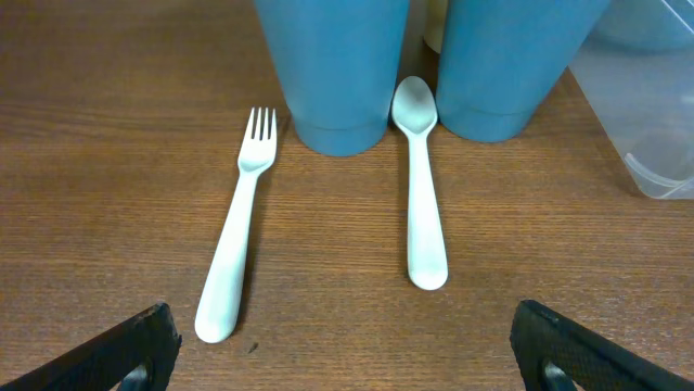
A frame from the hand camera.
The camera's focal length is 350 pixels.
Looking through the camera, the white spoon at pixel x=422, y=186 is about 22 centimeters away.
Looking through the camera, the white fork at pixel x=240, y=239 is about 21 centimeters away.
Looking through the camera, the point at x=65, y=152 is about 26 centimeters away.
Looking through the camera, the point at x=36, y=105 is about 29 centimeters away.
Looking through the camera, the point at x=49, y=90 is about 30 centimeters away.
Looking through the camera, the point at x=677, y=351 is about 18 centimeters away.
